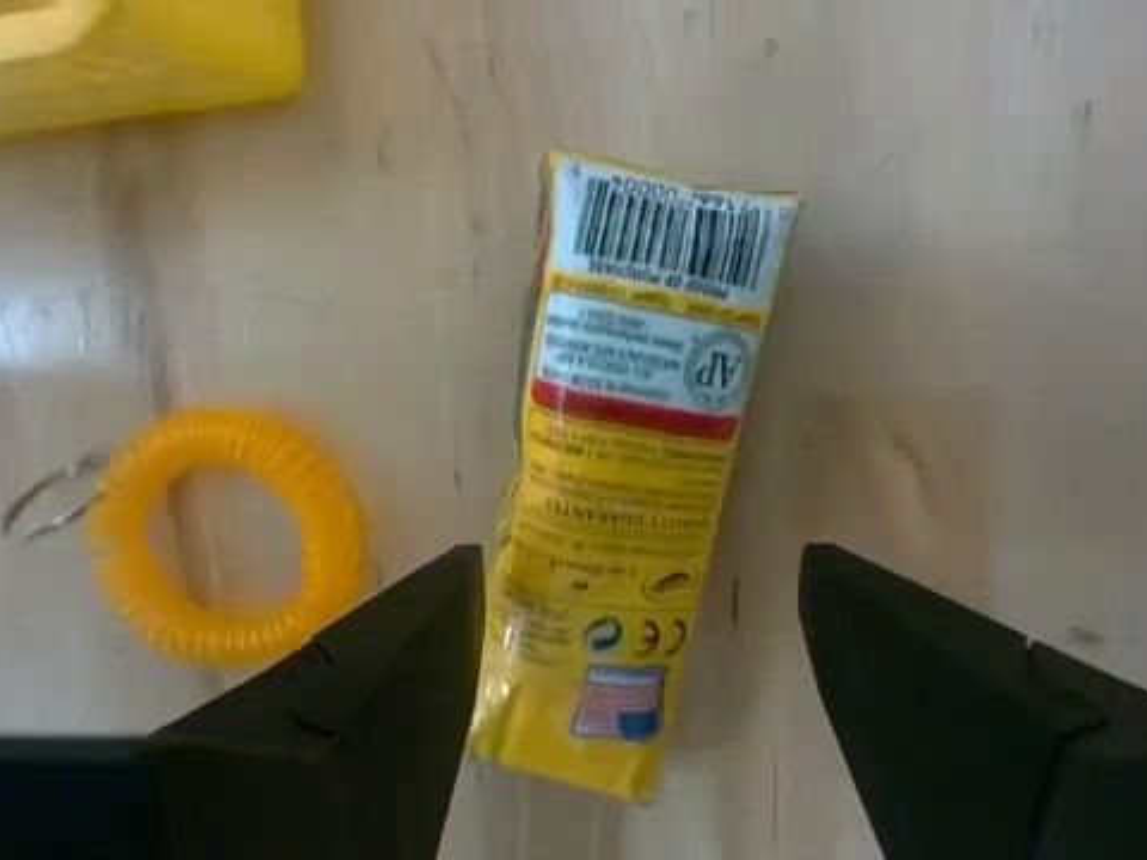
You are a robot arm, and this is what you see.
[INFO] the yellow packet end-to-end length: 8.5cm
[INFO] breadth of the yellow packet: 2.8cm
[INFO] distance from camera to the yellow basket: 11.0cm
[INFO] depth at the yellow packet: 9.8cm
[INFO] Euclidean distance the yellow basket near (56,63) to the yellow packet near (660,249): 9.1cm
